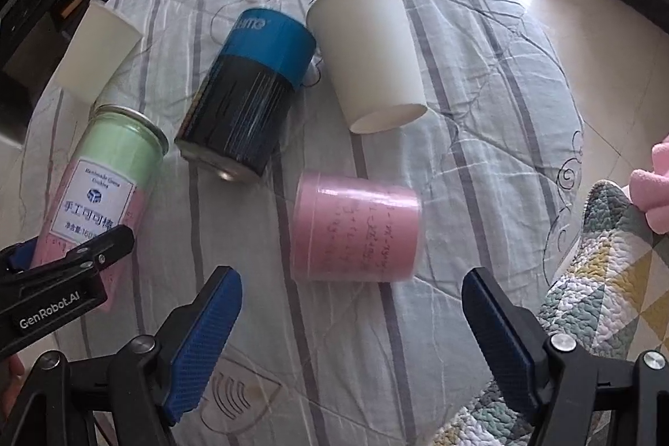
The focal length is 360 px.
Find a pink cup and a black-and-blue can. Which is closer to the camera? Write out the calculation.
Pink cup: pixel (355, 229), depth ≈ 18.0 cm
Black-and-blue can: pixel (230, 128), depth ≈ 20.6 cm
Depths: 18.0 < 20.6
Closer: pink cup
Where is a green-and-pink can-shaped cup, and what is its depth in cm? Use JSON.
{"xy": [108, 177], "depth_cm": 18.8}
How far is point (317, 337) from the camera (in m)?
0.22
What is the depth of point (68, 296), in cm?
12.4
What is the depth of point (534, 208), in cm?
22.7
